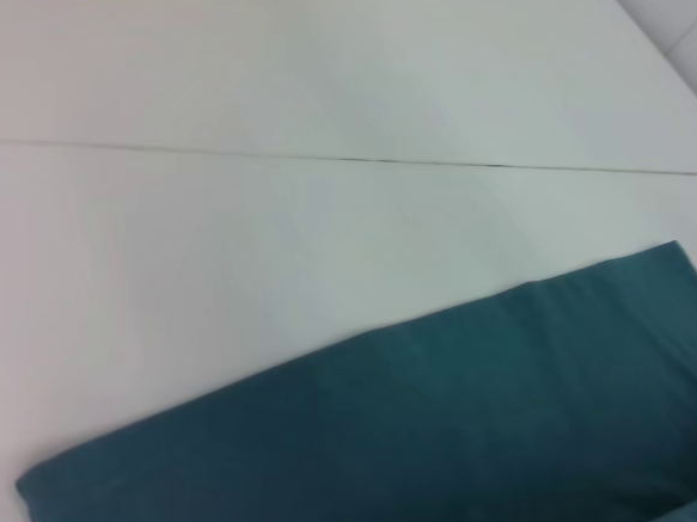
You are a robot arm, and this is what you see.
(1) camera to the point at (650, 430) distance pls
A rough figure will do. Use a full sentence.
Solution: Along the camera's viewing axis, the point at (650, 430) is 17 inches out.
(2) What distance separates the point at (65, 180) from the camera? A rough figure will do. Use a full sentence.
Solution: Measured from the camera, the point at (65, 180) is 14 inches away.
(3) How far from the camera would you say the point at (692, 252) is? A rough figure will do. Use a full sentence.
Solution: Relative to the camera, the point at (692, 252) sits at a depth of 25 inches.
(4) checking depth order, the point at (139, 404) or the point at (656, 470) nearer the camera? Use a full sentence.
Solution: Checking the point at (139, 404) against the point at (656, 470), the one with less depth is the point at (139, 404).
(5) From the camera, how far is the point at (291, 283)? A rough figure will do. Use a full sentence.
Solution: The distance from the camera to the point at (291, 283) is 15 inches.
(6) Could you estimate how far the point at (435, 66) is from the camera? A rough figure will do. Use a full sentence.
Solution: From where the picture was taken, the point at (435, 66) is about 24 inches away.
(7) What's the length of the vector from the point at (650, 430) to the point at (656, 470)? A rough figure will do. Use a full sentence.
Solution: Measured point to point, the point at (650, 430) and the point at (656, 470) are 1 inch apart.
